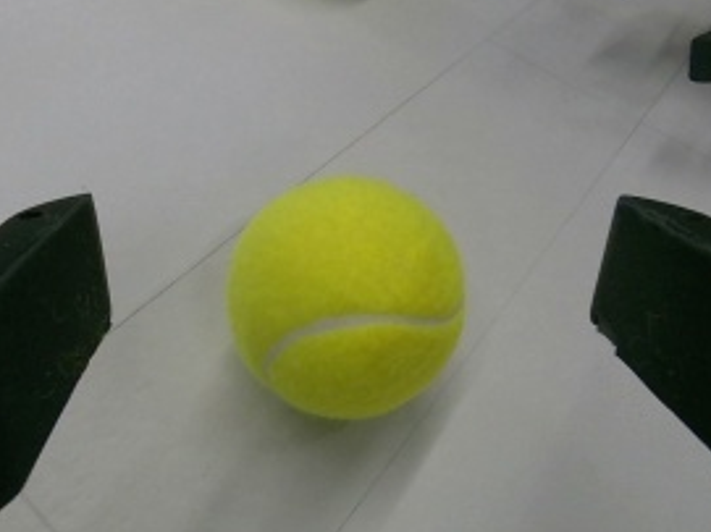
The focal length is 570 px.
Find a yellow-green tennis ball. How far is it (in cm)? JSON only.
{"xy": [347, 286], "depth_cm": 13.1}
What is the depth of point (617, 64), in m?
0.32
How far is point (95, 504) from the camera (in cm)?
15.1
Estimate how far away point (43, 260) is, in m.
0.08
